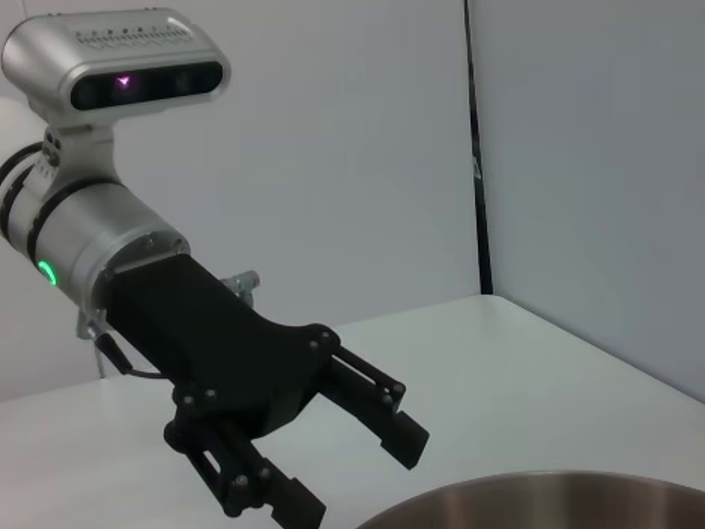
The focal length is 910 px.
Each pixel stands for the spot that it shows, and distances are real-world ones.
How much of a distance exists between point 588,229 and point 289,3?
343 mm

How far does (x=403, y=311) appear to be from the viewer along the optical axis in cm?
96.0

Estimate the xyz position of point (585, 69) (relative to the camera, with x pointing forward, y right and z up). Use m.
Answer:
(0.744, 0.191, 0.159)

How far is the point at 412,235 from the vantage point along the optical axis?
3.134 ft

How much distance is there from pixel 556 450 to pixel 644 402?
0.100 meters

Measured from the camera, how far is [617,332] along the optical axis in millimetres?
779

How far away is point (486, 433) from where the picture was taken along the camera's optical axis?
672 mm

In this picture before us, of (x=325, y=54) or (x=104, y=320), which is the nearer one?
(x=104, y=320)

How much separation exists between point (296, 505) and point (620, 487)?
0.153 metres

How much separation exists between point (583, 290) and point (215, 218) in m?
0.353

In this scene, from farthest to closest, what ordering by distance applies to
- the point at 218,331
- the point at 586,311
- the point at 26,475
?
1. the point at 586,311
2. the point at 26,475
3. the point at 218,331

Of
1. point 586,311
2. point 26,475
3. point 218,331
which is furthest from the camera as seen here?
point 586,311

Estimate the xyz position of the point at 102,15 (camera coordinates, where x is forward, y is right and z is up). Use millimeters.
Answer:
(378, -100, 100)

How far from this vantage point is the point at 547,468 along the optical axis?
24.11 inches

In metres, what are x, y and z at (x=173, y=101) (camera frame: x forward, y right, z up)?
(0.392, -0.075, 0.069)

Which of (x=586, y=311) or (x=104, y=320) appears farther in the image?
(x=586, y=311)

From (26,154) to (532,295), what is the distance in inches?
23.43

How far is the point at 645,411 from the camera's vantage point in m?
0.677

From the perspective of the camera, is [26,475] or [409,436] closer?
[409,436]

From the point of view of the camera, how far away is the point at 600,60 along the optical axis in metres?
0.723

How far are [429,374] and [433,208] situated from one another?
22.9cm

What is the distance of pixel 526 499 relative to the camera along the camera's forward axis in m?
0.418

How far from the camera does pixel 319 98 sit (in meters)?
0.886
